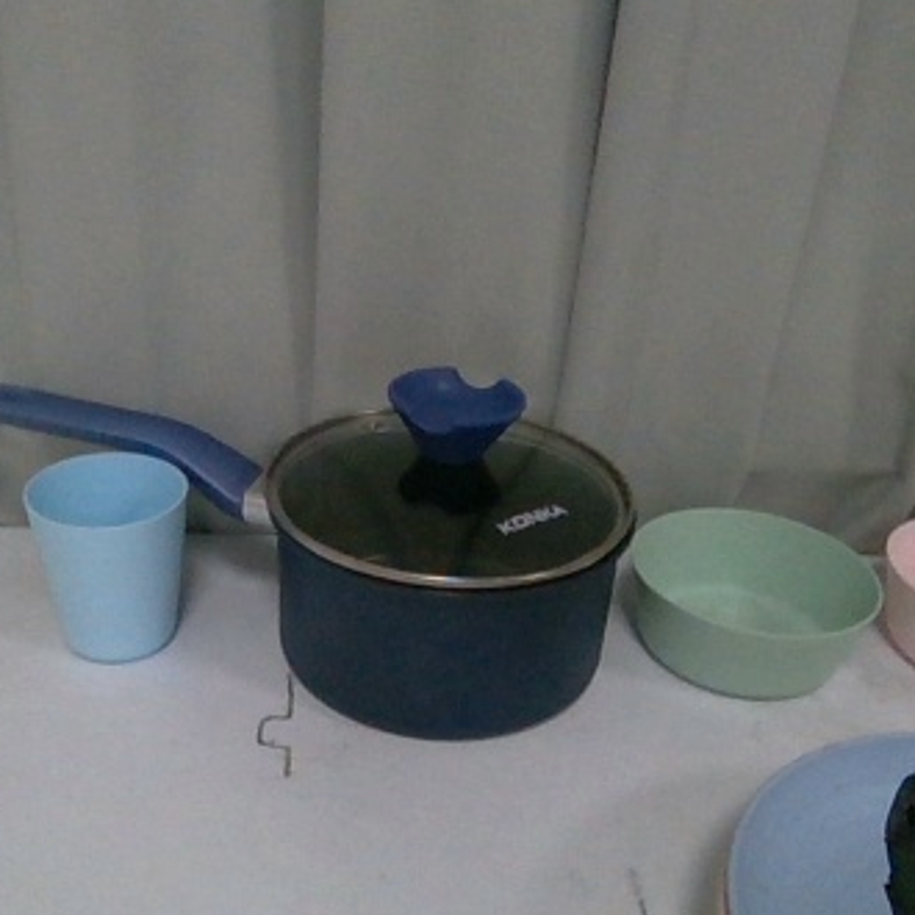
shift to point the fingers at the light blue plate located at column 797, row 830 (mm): 174 right; 230 down
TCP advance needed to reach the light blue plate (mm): 229
